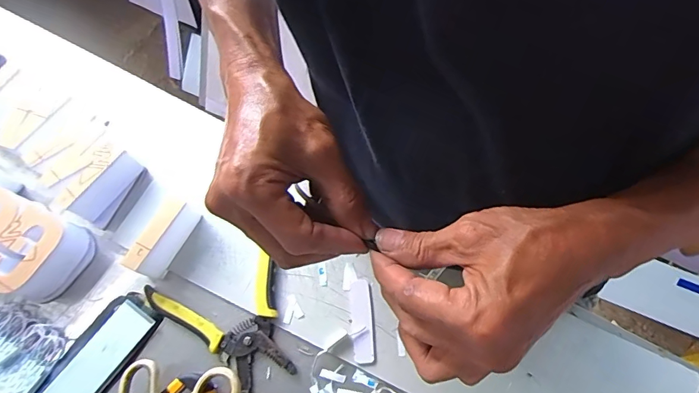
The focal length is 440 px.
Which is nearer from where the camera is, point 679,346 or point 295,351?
point 295,351

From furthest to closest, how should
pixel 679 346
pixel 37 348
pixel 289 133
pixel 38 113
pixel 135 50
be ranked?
pixel 135 50 → pixel 679 346 → pixel 38 113 → pixel 37 348 → pixel 289 133

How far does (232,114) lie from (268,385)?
28.4 centimetres

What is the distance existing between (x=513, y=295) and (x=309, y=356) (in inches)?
11.25

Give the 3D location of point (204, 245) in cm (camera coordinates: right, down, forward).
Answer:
(-15.5, 5.4, 49.0)

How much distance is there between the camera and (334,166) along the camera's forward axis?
260 mm

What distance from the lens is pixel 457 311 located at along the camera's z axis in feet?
0.681

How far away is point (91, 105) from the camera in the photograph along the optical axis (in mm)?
551

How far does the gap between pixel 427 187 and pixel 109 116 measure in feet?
1.475

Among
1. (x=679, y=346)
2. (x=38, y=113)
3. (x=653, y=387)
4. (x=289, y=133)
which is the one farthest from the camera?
(x=679, y=346)

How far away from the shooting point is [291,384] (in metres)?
0.428

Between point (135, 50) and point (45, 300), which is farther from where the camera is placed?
point (135, 50)

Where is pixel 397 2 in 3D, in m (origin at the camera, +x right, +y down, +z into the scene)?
(0.026, -0.101, 0.229)

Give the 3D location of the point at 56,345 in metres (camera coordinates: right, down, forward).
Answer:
(-0.288, 0.148, 0.460)

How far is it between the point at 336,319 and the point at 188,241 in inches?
7.28

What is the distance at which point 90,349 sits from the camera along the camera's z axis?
45.2 cm

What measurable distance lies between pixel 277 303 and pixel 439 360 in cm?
24.1

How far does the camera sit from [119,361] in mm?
449

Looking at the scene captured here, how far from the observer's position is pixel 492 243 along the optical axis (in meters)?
0.220

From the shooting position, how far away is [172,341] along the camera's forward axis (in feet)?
1.505

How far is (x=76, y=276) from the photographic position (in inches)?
19.32

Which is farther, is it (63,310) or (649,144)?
(63,310)

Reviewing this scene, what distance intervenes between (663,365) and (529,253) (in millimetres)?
315
